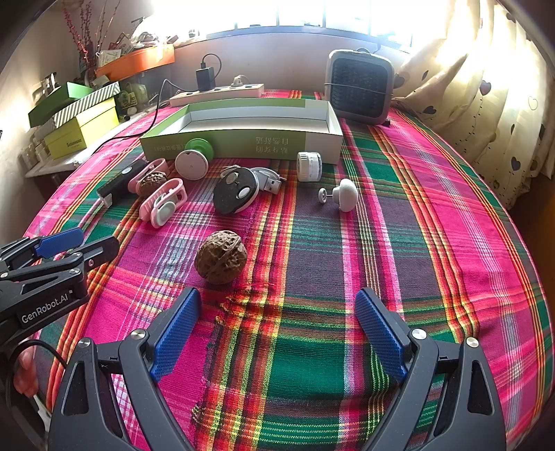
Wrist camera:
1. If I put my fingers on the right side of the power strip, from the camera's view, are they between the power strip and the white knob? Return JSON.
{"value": "yes"}
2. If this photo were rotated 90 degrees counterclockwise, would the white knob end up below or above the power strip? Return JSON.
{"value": "above"}
